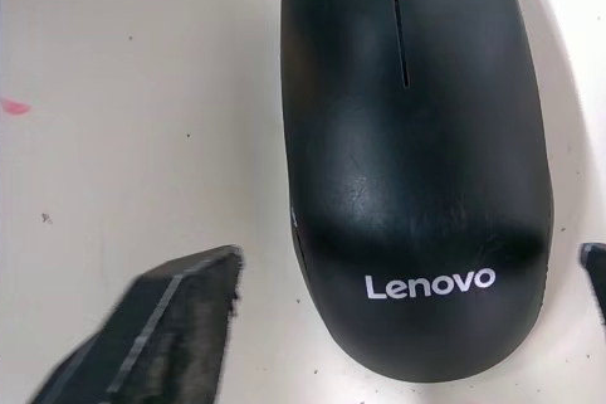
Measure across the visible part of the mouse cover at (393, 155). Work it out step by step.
True size ≈ 6.2 cm
Endpoints: (288, 163), (545, 145)
Size in pixels = √((545 - 288)² + (163 - 145)²) = 258 px
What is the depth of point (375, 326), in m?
0.11
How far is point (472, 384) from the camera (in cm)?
12.8
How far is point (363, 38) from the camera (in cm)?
11.6
